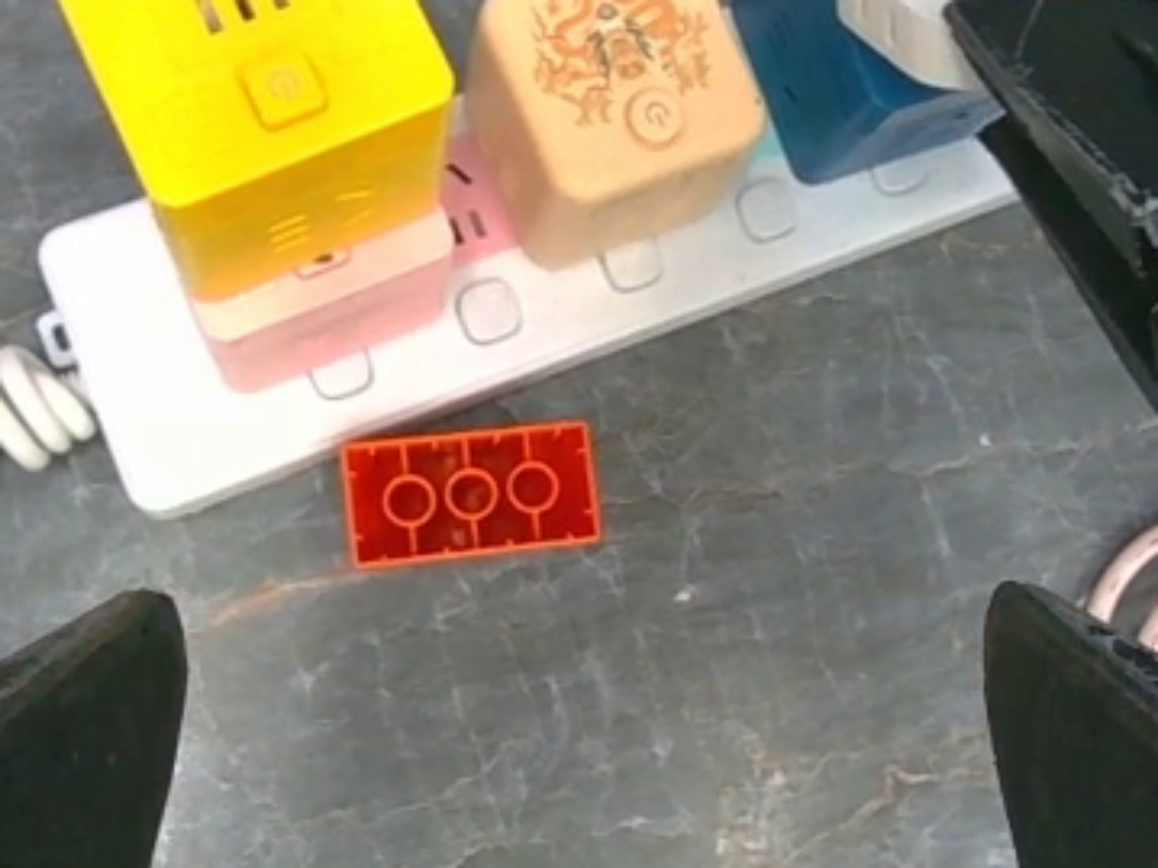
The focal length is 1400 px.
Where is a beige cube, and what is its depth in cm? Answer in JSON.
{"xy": [611, 43], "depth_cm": 32.4}
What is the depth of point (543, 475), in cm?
36.6
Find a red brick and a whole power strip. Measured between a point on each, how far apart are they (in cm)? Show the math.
Red brick: at (472, 492), depth ≈ 36.7 cm
Whole power strip: at (172, 369), depth ≈ 35.3 cm
Difference across the image ≈ 8.1 cm
Depth difference = 36.7 − 35.3 = 1.4 cm
Total distance = √(difference across the image² + depth difference²) = √(8.1² + 1.4²) = 8.2 cm
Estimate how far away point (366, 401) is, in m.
0.362
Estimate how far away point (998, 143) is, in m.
0.320
